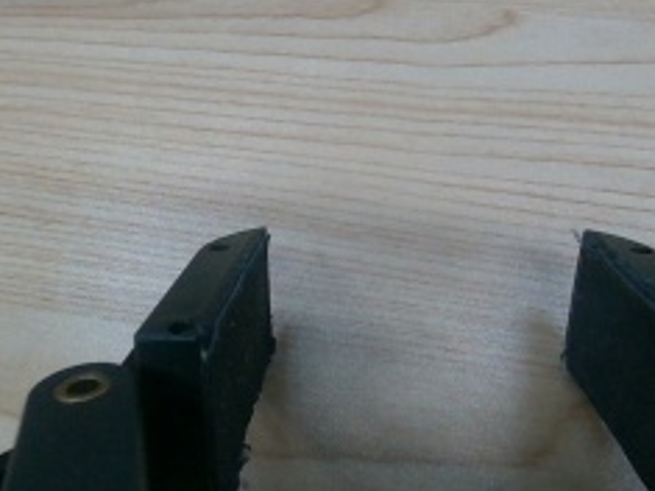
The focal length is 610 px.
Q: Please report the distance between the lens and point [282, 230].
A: approximately 12.2 cm
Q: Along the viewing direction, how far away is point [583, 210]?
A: approximately 12.0 cm
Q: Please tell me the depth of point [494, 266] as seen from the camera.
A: approximately 11.5 cm
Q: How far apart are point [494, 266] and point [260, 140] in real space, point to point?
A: approximately 5.7 cm
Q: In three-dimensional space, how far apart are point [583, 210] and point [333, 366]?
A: approximately 6.0 cm
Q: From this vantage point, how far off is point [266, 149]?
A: approximately 13.2 cm
